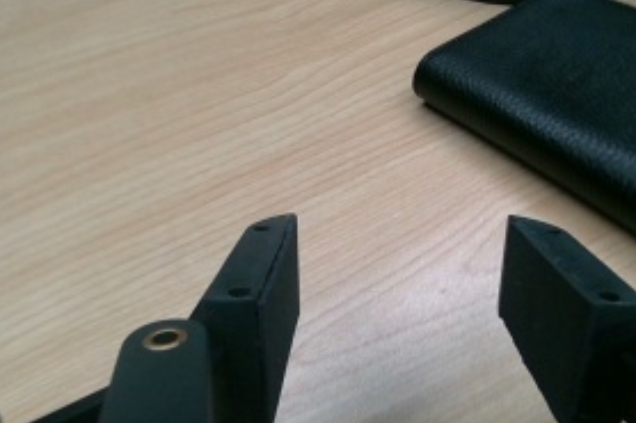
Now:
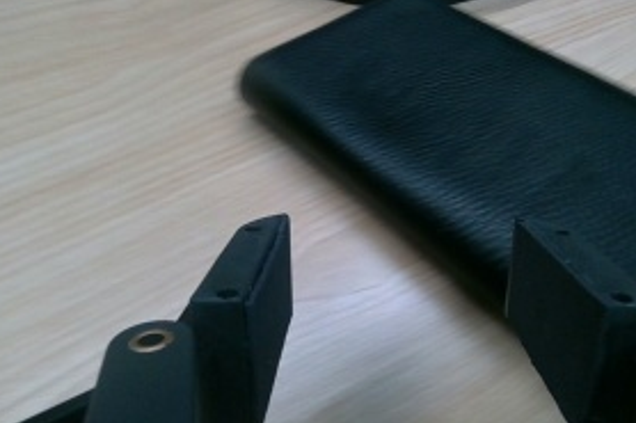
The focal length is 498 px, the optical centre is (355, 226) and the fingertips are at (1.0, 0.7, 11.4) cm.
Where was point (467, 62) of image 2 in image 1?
out of view
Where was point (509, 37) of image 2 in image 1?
out of view
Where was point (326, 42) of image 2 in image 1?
[494, 35]
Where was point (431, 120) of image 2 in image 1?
[618, 100]
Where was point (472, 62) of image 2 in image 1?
out of view
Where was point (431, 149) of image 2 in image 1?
[623, 126]
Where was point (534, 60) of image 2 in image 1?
out of view
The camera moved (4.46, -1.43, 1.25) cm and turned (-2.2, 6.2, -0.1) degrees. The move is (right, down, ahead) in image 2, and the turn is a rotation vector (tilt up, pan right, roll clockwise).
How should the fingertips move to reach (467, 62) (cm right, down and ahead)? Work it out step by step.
In image 1: out of view, so can't triangulate
Estimated depth ≈ 17.6 cm
Right of the camera = (x - centre x) × depth / focal length = (467 - 355) × 17.6 / 498 = 4.0 cm
Down from the camera = (y - centre y) × depth / focal length = (62 - 226) × 17.6 / 498 = -5.8 cm
Offset = (right, down, depth) - fingertips = (4.0, -5.8, 17.6) - (1.0, 0.7, 11.4) = (3.0, -6.5, 6.2) cm
Between the fingers? no
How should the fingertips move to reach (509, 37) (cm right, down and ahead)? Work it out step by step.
In image 1: out of view, so can't triangulate
Estimated depth ≈ 18.4 cm
Right of the camera = (x - centre x) × depth / focal length = (509 - 355) × 18.4 / 498 = 5.7 cm
Down from the camera = (y - centre y) × depth / focal length = (37 - 226) × 18.4 / 498 = -7.0 cm
Offset = (right, down, depth) - fingertips = (5.7, -7.0, 18.4) - (1.0, 0.7, 11.4) = (4.7, -7.7, 7.0) cm
Between the fingers? no
